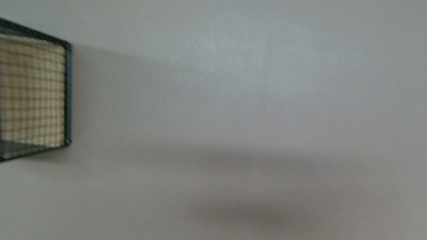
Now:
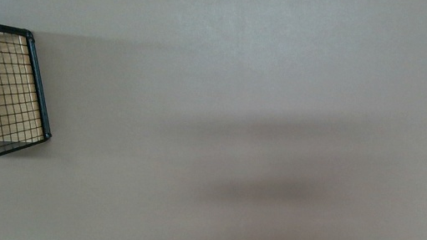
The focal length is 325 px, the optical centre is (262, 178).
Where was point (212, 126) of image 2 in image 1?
[230, 148]
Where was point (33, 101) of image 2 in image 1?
[60, 108]
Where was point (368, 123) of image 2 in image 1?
[374, 159]
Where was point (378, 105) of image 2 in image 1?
[383, 144]
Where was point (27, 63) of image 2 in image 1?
[61, 72]
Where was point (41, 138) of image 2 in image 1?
[61, 143]
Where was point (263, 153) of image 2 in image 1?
[275, 178]
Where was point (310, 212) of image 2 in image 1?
[313, 238]
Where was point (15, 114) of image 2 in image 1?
[41, 117]
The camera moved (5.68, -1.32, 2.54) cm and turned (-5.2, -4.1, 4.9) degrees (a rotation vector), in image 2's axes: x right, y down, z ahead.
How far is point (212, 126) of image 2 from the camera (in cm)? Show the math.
Same point in image 1: (230, 148)
Lens distortion: small
Corrected for the turn = (230, 148) rotated by (5.2, 4.1, -4.9) degrees = (249, 120)
Shift in x = 249 - 212 = 37 px
Pixels from centre = 249 - 262 = -13 px
Depth = (focal length * move right - pixels from centre * move ahead) / shift = (325 * 5.68 - (-13) * 2.54) / 37 = (1846 - (-33.02)) / 37 = 1879.02 / 37 = 50.8 cm
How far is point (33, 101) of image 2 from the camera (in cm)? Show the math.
Same point in image 1: (60, 108)
Lens distortion: small
Corrected for the turn = (60, 108) rotated by (5.2, 4.1, -4.9) degrees = (81, 96)
Shift in x = 81 - 33 = 48 px
Pixels from centre = 81 - 262 = -181 px
Depth = (focal length * move right - pixels from centre * move ahead) / shift = (325 * 5.68 - (-181) * 2.54) / 48 = (1846 - (-459.74)) / 48 = 2305.74 / 48 = 48.0 cm
